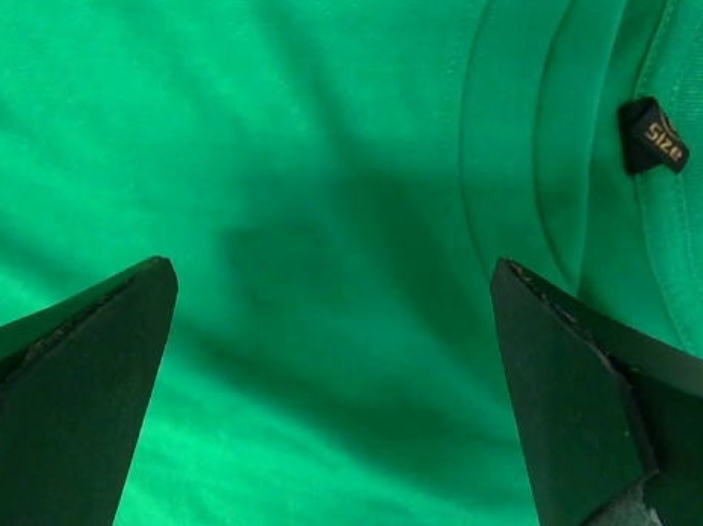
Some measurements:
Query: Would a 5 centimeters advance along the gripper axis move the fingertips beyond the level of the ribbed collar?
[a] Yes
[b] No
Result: [a] Yes
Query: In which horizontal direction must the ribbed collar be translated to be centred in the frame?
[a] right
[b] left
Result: [b] left
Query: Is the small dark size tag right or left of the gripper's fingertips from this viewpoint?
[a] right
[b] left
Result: [a] right
